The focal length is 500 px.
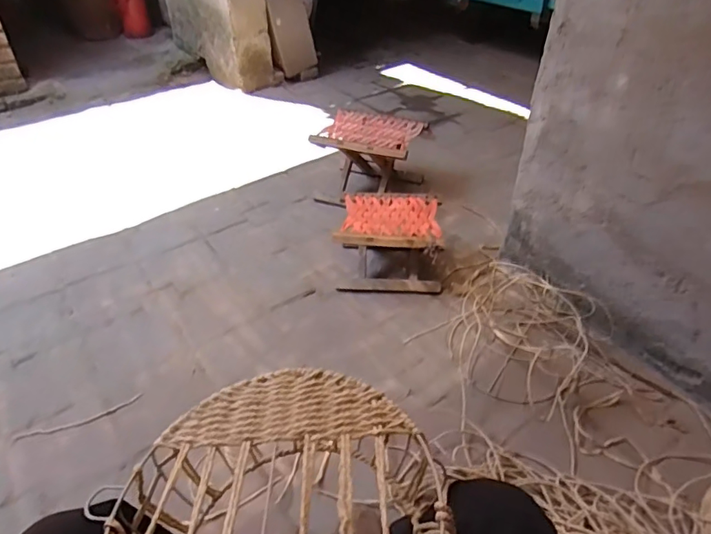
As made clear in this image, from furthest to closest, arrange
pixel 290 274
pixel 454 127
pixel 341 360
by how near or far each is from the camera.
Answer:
pixel 454 127, pixel 290 274, pixel 341 360

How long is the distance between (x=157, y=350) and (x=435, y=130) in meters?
1.508

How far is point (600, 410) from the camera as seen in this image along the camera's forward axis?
1.098 m

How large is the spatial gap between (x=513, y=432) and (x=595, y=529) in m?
0.219

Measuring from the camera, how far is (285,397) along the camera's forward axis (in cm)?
50.4

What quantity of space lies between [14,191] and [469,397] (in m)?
1.656

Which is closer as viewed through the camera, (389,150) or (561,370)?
(561,370)

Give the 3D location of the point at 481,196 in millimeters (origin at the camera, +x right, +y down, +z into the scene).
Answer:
(434, -241, 1736)

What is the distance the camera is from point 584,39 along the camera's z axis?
100.0 centimetres

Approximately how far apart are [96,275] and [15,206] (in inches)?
22.90

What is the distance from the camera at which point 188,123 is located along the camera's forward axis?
2326 millimetres

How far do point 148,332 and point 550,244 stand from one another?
1030 mm

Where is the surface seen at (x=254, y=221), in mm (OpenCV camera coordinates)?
(-334, -150, 1658)

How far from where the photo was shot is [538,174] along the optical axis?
1.224 metres

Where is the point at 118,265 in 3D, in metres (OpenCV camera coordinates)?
(-0.676, -0.004, 1.436)

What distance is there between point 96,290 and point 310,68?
1767 mm

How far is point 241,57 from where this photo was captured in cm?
243.3

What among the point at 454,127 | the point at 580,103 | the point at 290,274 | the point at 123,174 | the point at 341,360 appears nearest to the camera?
the point at 580,103

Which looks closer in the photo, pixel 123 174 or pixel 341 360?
pixel 341 360

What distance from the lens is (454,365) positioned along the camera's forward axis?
1.164 metres

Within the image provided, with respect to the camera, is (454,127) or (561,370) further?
(454,127)

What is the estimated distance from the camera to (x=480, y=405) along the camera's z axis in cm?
107.3

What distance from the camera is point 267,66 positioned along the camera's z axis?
2557 mm
